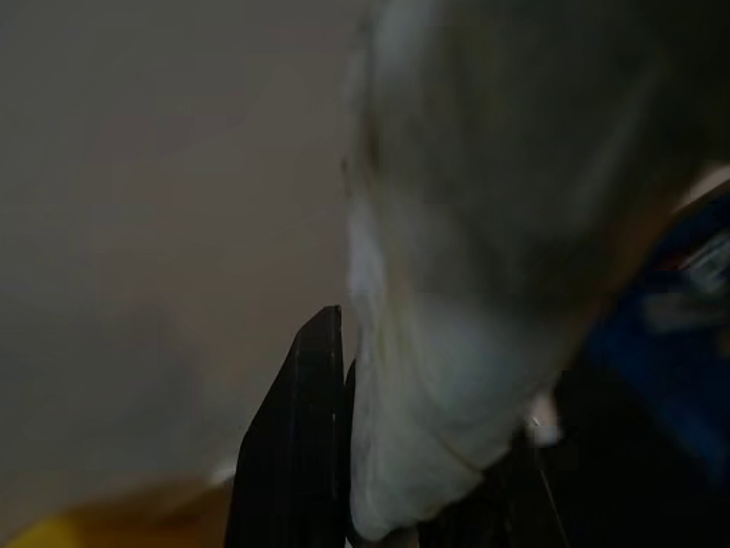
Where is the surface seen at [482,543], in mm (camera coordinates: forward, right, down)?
(66, 14, 31)

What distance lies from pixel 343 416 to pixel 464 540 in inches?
0.80

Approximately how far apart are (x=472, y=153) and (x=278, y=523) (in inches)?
2.27

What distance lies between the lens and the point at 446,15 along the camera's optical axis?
0.08m

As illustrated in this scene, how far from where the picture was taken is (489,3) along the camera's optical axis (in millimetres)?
81

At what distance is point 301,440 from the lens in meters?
0.07

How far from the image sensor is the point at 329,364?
0.257 feet

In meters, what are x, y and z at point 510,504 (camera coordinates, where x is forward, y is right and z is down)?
(0.066, 0.017, 0.026)

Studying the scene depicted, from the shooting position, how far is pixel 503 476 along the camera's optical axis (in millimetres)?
67

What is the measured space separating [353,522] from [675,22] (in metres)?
0.10

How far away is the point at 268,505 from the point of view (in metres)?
0.06

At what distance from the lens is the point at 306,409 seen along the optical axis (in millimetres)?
72

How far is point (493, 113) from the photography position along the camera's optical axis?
8.5 cm

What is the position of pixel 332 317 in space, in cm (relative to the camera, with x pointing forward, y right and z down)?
(9.1, -0.5, 0.7)

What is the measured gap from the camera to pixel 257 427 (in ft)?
0.23
